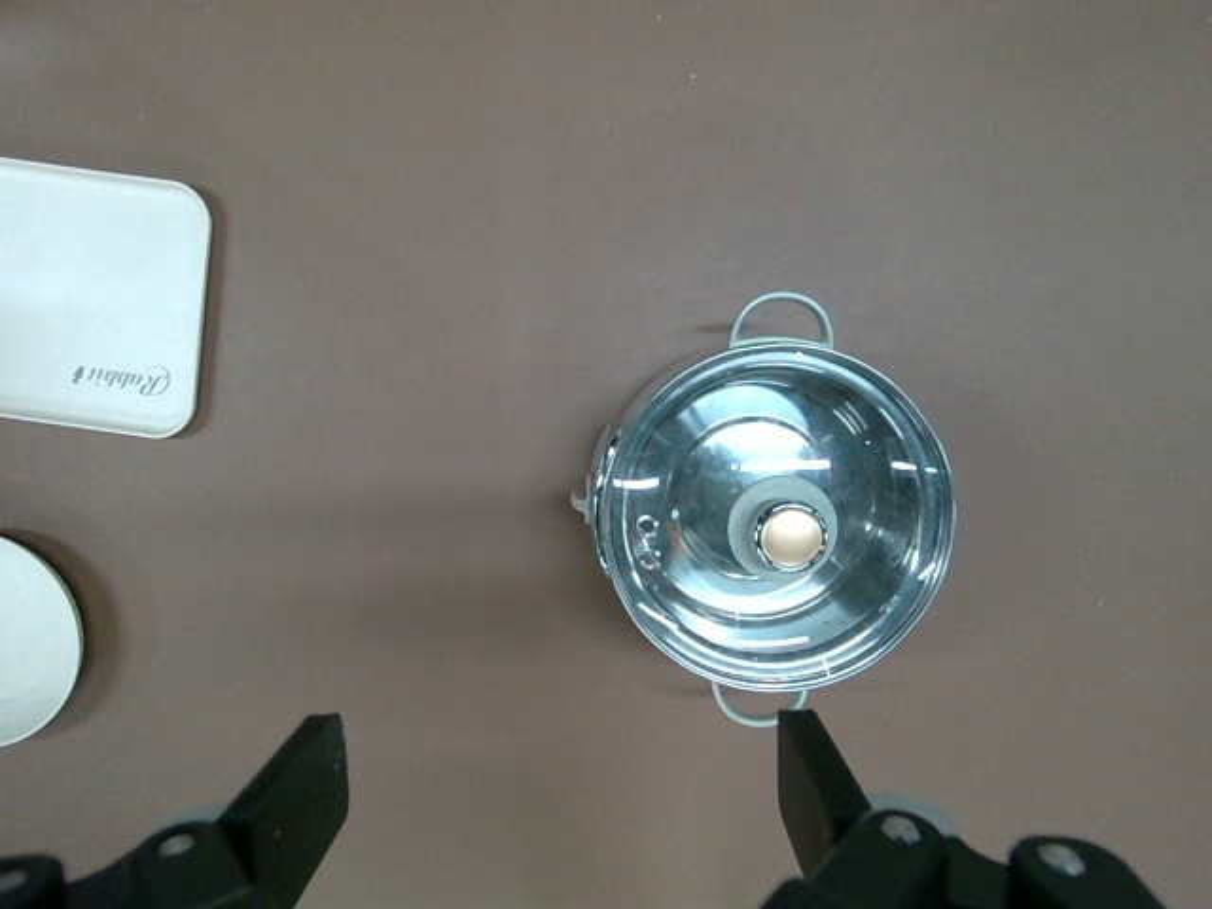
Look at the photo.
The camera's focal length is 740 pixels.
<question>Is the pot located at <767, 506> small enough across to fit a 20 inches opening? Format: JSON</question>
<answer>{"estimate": true}</answer>
